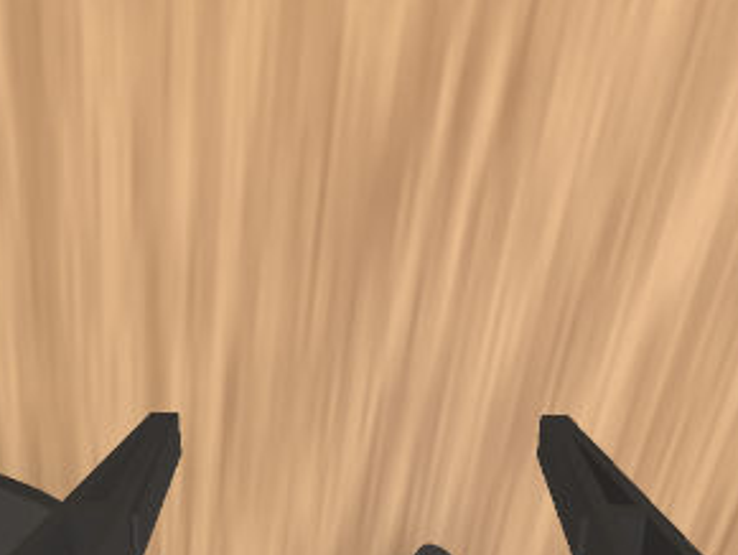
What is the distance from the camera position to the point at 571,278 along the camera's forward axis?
16.7 centimetres

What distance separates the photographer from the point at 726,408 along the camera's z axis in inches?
7.15

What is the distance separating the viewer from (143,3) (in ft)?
0.467

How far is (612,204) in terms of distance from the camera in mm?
159

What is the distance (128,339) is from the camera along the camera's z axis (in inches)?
6.88

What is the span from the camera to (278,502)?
0.195 metres

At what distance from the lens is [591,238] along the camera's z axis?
16.3cm

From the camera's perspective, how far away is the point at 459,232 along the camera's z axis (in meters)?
0.162

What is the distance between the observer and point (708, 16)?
142 millimetres
